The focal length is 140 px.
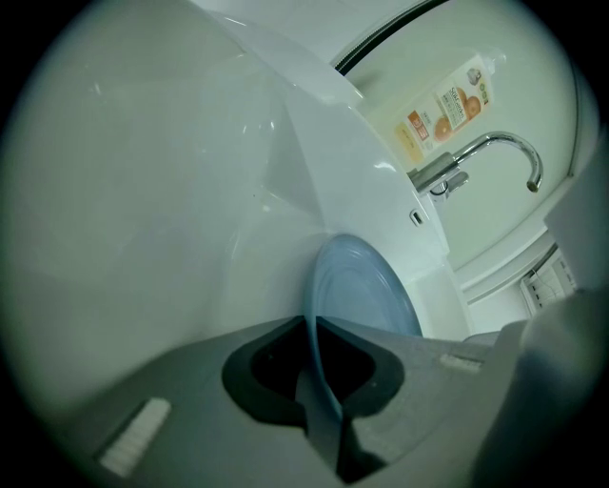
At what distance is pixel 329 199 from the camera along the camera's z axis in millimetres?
173

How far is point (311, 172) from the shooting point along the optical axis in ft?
0.483

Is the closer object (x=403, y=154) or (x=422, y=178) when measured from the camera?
(x=403, y=154)

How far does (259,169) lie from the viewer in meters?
0.128

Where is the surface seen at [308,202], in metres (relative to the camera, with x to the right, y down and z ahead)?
(0.004, -0.050, 0.170)

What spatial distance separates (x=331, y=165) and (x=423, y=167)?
209mm

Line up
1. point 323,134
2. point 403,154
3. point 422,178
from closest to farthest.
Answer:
point 323,134, point 403,154, point 422,178

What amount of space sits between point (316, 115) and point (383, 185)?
0.122 meters

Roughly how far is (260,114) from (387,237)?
245 mm

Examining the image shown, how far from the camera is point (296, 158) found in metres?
0.135

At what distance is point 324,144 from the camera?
0.428 ft

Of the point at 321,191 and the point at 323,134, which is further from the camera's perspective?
the point at 321,191

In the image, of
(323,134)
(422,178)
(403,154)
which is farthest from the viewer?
(422,178)

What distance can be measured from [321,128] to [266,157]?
61mm

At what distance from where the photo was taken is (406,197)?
19.1cm

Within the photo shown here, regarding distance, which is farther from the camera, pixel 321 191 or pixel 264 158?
pixel 321 191

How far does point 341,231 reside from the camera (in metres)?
0.204

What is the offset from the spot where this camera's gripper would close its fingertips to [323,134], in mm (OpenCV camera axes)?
(10, -163, 14)

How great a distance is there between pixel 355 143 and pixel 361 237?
13.5 cm

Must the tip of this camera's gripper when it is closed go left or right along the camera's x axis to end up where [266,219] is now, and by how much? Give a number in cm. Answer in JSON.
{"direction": "left", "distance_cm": 4.7}

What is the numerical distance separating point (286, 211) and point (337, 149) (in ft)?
0.287

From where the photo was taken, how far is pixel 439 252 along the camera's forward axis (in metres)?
0.277

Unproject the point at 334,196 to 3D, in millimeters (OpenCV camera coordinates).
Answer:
(36, -59, 172)

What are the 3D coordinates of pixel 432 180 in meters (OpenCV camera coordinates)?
(0.236, -0.119, 0.203)

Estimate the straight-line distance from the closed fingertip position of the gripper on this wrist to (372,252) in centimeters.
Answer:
13.1

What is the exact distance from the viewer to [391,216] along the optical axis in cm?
20.6
